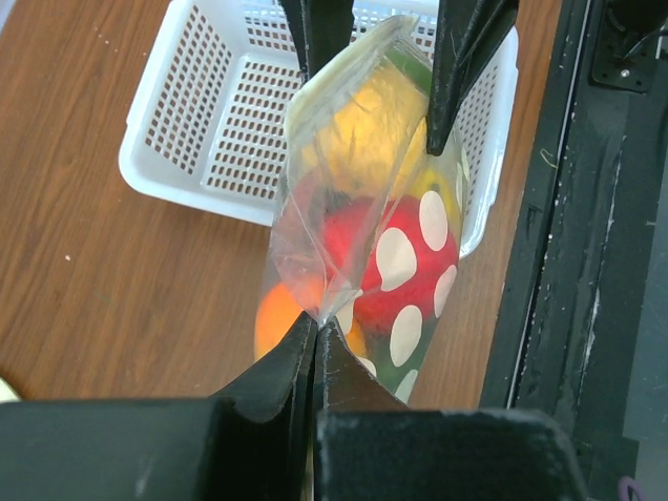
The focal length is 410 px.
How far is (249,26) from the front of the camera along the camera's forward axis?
19.01 inches

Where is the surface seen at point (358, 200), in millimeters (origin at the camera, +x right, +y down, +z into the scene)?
(9, -19, 157)

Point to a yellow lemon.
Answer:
[367, 130]

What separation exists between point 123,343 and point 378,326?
1.290ft

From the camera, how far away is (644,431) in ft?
1.343

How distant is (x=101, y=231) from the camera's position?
0.485 meters

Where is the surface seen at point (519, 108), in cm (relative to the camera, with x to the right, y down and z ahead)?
(22.6, -17.3, 49.3)

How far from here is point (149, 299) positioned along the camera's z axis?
46.7 centimetres

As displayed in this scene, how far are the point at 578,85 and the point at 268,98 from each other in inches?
15.01

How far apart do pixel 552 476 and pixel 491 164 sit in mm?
375

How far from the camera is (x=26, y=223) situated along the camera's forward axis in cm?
49.2

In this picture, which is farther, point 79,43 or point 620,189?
point 79,43

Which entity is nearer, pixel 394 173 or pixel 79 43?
pixel 394 173

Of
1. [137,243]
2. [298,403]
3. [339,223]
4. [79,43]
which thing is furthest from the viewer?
[79,43]

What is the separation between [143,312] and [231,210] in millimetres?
187

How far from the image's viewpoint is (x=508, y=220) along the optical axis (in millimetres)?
466

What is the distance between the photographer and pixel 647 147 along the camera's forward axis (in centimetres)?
47.0

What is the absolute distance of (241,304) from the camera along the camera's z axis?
0.460 m
